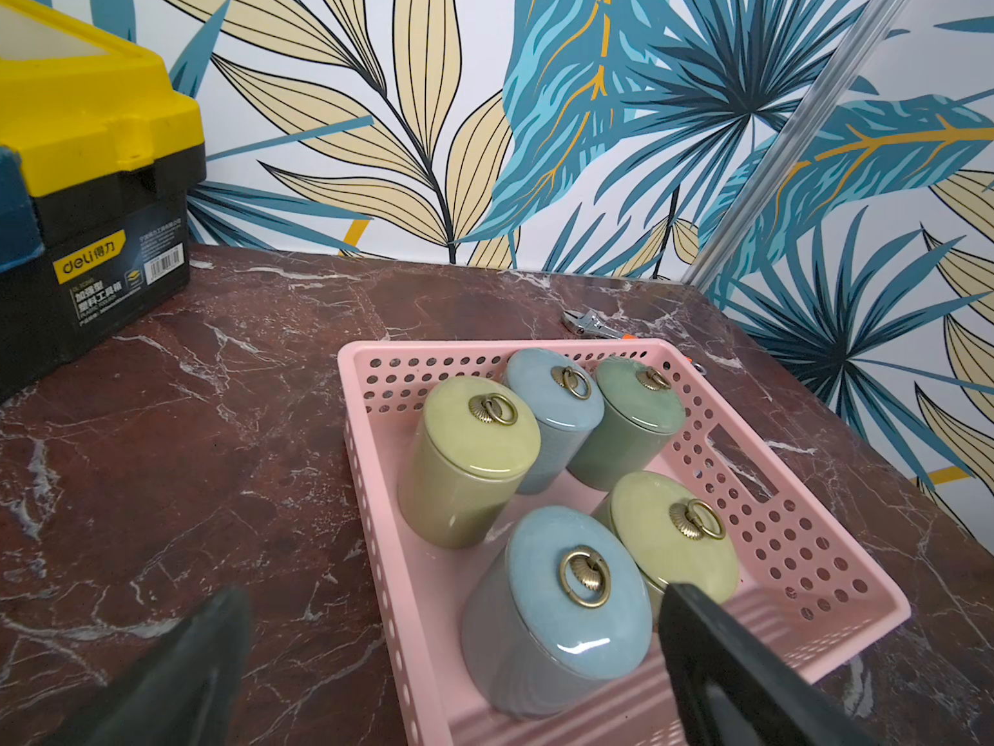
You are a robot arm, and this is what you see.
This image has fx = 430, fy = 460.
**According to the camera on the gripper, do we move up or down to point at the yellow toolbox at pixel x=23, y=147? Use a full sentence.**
To aim directly at the yellow toolbox, the end effector must shift, in its own camera frame, up.

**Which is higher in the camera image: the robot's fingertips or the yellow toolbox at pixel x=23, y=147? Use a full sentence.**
In the camera image, the yellow toolbox at pixel x=23, y=147 appears higher than the robot's fingertips.

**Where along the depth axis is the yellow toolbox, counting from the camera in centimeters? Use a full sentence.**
The z-distance from the camera to the yellow toolbox is 22cm.

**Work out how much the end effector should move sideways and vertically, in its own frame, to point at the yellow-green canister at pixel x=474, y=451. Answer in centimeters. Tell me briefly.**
The gripper should go 1cm right and 8cm down.

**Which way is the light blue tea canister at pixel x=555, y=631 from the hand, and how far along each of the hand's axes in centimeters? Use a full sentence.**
The end effector reaches the light blue tea canister at pixel x=555, y=631 with its fingertips after moving 5cm right, 11cm down and 6cm forward.

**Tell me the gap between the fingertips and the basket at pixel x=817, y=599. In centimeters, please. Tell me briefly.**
Right now, the basket is 38cm from the gripper tips.

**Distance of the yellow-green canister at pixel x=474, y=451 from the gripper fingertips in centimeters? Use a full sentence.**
The distance from the fingertips to the yellow-green canister at pixel x=474, y=451 is 16cm.

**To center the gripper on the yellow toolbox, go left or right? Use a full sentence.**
From the hand's current position, the yellow toolbox is to the left.

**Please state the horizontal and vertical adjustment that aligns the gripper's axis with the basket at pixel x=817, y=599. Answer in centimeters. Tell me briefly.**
Go 28cm right and 21cm down.

